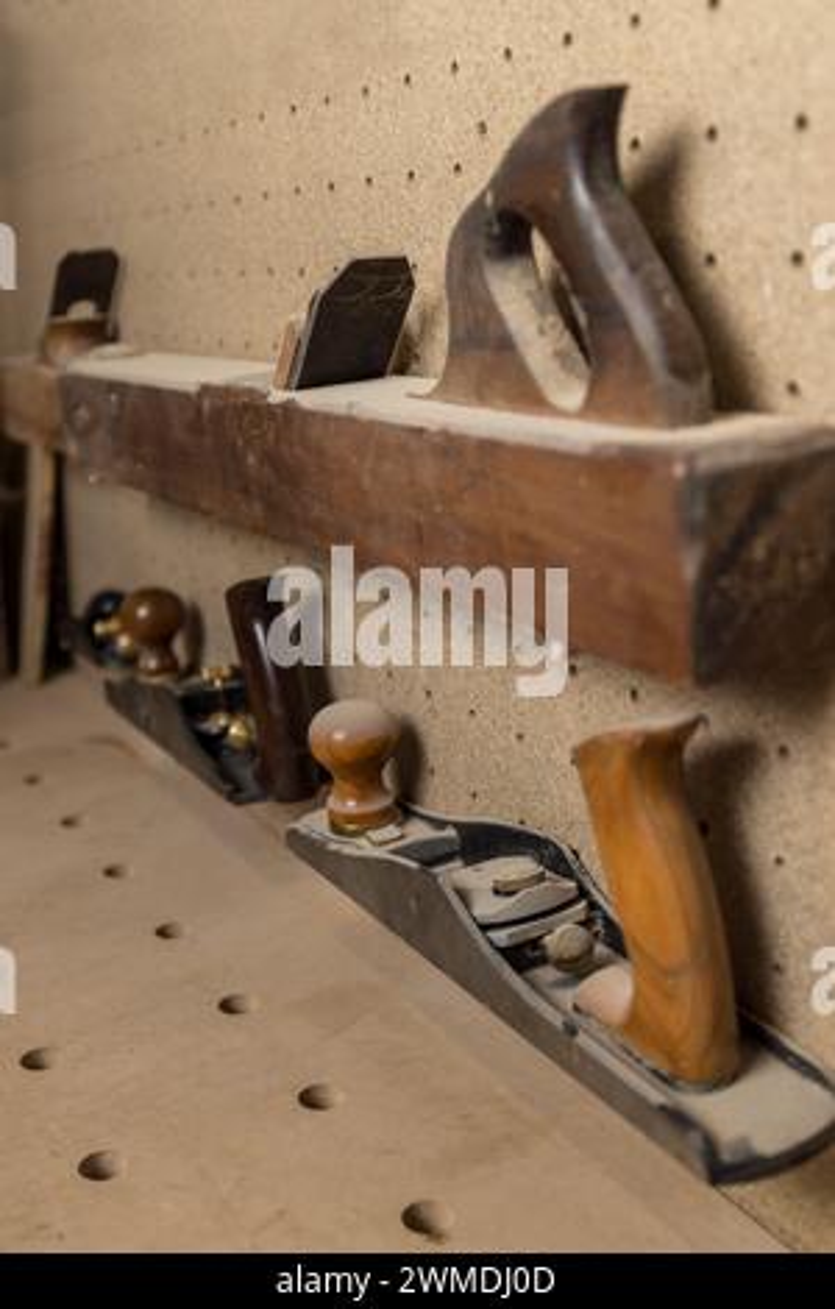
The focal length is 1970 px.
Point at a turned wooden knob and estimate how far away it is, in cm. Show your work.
Location: (357, 764)
Endpoints: (349, 700), (363, 831)
Apparent span = √((363 - 349)² + (831 - 700)²) = 132 px
Actual span ≈ 5.2 cm
Distance from the camera = focal length · actual span / apparent span = 1970 · 5.2 / 132 = 77.6 cm
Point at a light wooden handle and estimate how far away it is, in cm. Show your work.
Location: (661, 906)
Endpoints: (630, 728), (688, 1082)
Apparent span = √((688 - 630)² + (1082 - 728)²) = 359 px
Actual span ≈ 11.1 cm
Distance from the camera = focal length · actual span / apparent span = 1970 · 11.1 / 359 = 60.9 cm
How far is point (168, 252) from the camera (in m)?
0.98
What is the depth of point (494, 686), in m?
0.76
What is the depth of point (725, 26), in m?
0.60
